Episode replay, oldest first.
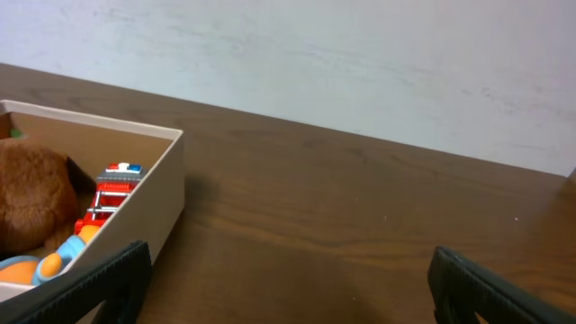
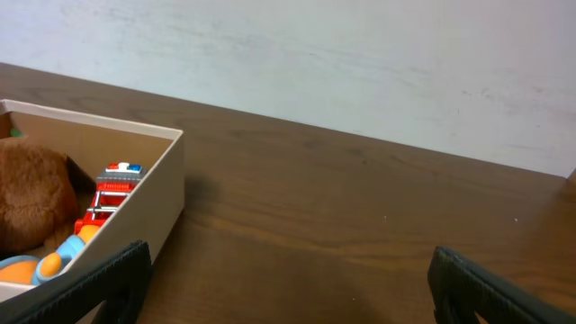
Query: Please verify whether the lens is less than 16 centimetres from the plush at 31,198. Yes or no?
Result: no
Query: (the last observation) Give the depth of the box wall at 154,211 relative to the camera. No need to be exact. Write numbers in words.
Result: twenty-five centimetres
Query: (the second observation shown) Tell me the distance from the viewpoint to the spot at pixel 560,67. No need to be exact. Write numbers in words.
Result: forty-nine centimetres
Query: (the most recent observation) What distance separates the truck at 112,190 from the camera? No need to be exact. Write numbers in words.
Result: twenty-five centimetres
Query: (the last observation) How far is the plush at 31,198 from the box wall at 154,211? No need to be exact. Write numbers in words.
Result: ten centimetres
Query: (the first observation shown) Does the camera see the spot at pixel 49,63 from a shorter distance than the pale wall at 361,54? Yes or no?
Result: no
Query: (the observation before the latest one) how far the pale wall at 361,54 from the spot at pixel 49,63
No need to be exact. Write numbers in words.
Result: sixty-three centimetres
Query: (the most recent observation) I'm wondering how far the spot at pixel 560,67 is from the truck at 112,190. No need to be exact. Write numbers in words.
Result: sixty-nine centimetres
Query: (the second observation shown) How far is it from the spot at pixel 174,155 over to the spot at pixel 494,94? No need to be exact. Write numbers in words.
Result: fifty-six centimetres
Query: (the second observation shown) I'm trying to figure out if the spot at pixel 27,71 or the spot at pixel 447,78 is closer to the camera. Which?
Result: the spot at pixel 447,78
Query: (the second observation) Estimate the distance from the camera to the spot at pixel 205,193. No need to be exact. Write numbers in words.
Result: thirty-seven centimetres
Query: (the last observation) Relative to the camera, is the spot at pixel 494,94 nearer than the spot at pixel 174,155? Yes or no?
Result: no
